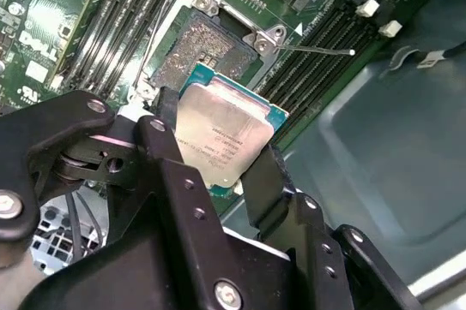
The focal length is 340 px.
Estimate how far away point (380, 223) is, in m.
0.162
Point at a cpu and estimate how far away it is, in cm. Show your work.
Pixel: (225, 134)
Edges: (177, 106), (257, 156)
Apparent size = √((257 - 177)² + (156 - 106)²) = 94 px
Physical size ≈ 4.2 cm
Depth = focal length × physical size / apparent size = 340 × 4.2 / 94 = 15.2 cm
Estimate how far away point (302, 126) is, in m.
0.255
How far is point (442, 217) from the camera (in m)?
0.138
